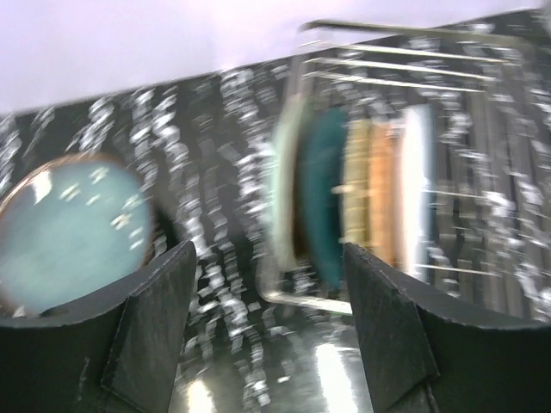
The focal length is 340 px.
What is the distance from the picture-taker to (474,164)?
51.8 cm

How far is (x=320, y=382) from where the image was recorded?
410 millimetres

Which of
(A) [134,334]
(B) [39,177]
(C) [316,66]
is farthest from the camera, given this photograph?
(C) [316,66]

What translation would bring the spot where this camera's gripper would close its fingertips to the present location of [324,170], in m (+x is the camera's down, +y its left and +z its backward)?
(-0.056, -0.046, -0.167)

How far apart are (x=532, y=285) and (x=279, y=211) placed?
1.273ft

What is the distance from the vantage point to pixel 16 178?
51.8 cm

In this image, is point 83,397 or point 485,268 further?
point 485,268

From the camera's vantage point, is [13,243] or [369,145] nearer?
[369,145]

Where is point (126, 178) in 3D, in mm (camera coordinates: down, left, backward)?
(-42, 201, -445)

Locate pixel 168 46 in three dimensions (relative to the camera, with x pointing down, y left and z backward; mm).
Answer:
(-260, 173, -530)

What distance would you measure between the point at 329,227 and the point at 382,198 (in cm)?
5.7

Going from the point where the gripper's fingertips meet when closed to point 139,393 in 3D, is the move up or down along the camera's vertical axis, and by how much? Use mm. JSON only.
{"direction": "down", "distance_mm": 28}

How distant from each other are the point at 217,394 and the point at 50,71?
0.537 metres

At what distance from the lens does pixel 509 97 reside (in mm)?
565

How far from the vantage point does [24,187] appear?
446mm

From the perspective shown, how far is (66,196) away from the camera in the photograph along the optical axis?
17.76 inches

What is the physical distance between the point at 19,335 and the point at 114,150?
551 millimetres

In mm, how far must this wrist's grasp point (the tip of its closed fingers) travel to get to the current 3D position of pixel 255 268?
321

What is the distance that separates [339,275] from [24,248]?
39.5 centimetres

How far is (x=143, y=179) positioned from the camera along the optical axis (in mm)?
515

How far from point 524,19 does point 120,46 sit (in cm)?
73.1

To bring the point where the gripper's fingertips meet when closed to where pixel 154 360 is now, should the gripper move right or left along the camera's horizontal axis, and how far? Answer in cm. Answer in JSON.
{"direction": "left", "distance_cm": 3.4}

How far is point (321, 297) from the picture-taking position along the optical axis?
44.8 cm

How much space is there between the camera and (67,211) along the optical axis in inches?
17.58

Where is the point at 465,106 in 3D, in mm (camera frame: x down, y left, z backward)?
(-174, -317, -560)

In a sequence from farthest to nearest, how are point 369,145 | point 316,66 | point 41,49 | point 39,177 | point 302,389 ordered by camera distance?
1. point 316,66
2. point 41,49
3. point 39,177
4. point 302,389
5. point 369,145
